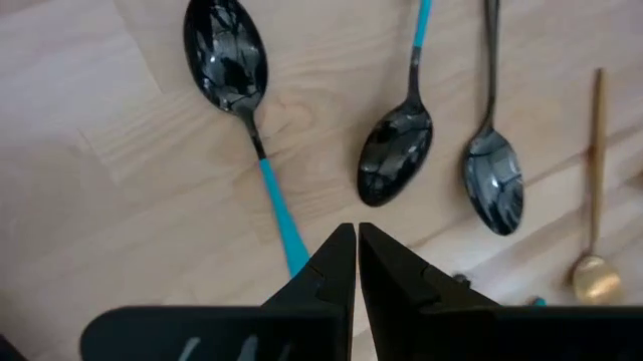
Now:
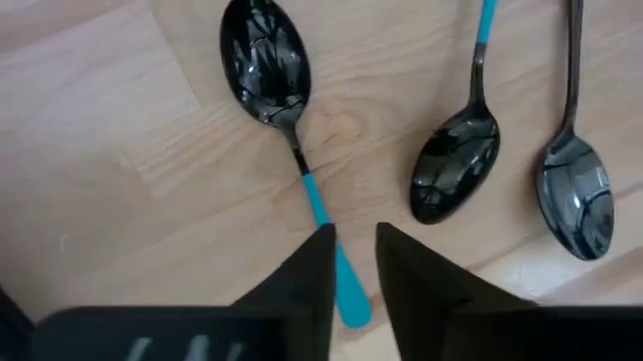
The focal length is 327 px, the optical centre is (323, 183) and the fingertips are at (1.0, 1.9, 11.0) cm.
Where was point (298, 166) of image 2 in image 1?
[256, 152]
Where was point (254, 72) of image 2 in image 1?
[216, 62]
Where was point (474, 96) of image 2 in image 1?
[412, 93]
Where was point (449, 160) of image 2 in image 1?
[391, 150]
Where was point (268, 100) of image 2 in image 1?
[230, 88]
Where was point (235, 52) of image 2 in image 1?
[198, 43]
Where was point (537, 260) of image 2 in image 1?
[465, 237]
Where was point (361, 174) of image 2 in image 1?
[313, 160]
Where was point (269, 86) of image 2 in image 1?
[230, 76]
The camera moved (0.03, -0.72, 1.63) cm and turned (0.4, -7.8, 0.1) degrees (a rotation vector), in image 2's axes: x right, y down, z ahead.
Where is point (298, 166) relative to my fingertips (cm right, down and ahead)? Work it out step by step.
In image 1: (256, 152)
Lens distortion: small, but the shift is too small to rely on once the turn is undone
Depth ~ 15.6 cm
Right of the camera = (x - centre x) * depth / focal length = (298 - 323) * 15.6 / 327 = -1.2 cm
Down from the camera = (y - centre y) * depth / focal length = (166 - 183) * 15.6 / 327 = -0.8 cm
Offset = (right, down, depth) - fingertips = (-1.2, -0.8, 15.6) - (1.0, 1.9, 11.0) = (-2.2, -2.7, 4.6) cm
Is that point where the fingertips would close? no
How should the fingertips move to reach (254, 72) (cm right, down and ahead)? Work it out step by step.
In image 1: (216, 62)
Lens distortion: small
Corrected for the turn = (216, 62) rotated by (-0.4, 7.8, -0.1) degrees = (263, 69)
Disparity in x = 263 - 254 = 9 px, too small to triangulate
Depth ~ 12.8 cm
Right of the camera = (x - centre x) * depth / focal length = (254 - 323) * 12.8 / 327 = -2.7 cm
Down from the camera = (y - centre y) * depth / focal length = (72 - 183) * 12.8 / 327 = -4.3 cm
Offset = (right, down, depth) - fingertips = (-2.7, -4.3, 12.8) - (1.0, 1.9, 11.0) = (-3.7, -6.2, 1.8) cm
Is that point where the fingertips would close? no
